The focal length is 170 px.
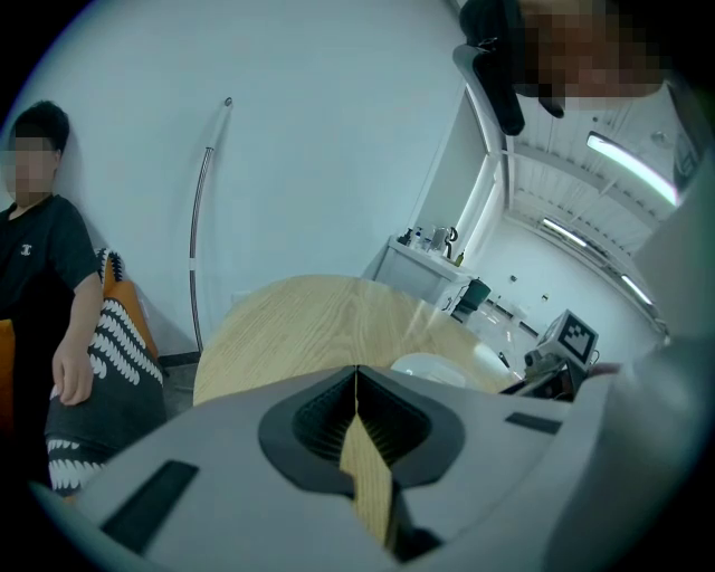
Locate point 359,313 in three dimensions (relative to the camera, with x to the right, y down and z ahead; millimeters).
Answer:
(2, 60, 352)

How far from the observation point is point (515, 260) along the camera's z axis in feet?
12.56

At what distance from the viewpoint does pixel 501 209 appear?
3376mm

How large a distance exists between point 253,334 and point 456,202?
2410 mm

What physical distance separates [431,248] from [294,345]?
147.9 centimetres

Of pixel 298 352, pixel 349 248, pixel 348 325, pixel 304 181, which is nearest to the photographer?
pixel 298 352

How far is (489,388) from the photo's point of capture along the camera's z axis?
245 millimetres

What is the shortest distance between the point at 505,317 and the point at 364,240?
5275mm

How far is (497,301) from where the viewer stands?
4310 millimetres

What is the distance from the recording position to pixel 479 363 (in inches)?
12.17

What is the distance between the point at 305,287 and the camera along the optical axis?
376mm

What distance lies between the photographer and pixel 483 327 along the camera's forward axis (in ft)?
9.19

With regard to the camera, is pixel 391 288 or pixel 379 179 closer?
pixel 391 288

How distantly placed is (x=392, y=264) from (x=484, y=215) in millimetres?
3050

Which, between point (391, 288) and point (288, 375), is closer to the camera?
point (288, 375)

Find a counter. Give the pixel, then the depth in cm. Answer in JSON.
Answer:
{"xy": [419, 261], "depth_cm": 98.9}

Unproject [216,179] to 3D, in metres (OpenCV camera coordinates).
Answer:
(-0.462, -0.344, 0.398)

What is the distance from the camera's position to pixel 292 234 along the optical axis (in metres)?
0.69
